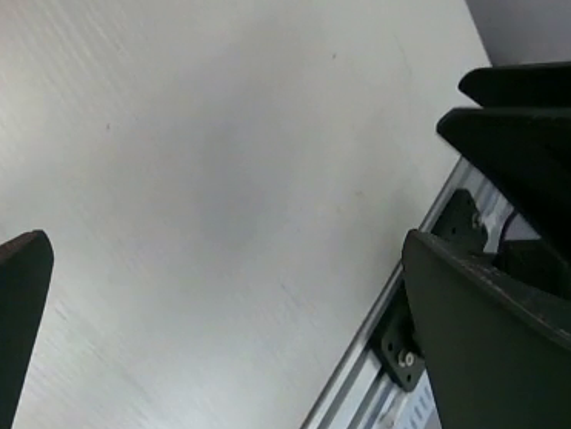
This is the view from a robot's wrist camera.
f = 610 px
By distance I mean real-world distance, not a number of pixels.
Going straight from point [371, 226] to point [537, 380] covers 433 mm.
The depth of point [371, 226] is 522 mm.
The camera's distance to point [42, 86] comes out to 305 mm.
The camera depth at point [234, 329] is 408 mm.
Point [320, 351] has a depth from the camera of 474 mm.
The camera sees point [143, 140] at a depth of 352 mm.
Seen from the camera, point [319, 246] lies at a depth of 473 mm.
